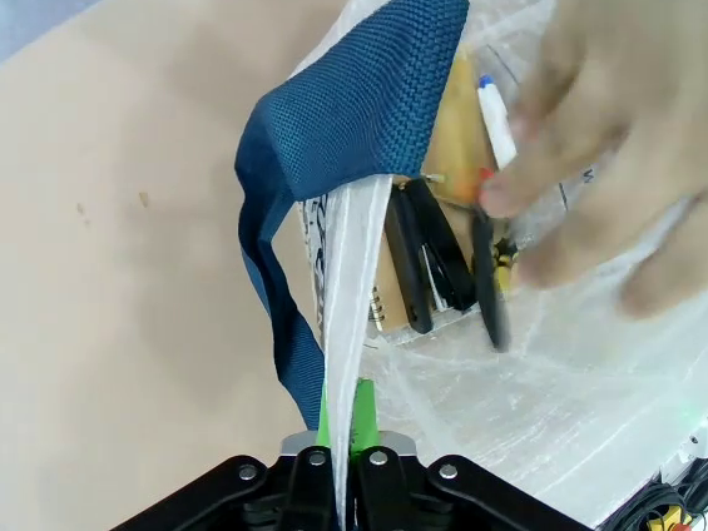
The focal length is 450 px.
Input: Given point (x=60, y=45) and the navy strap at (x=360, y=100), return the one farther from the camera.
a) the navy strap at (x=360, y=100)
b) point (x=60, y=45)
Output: b
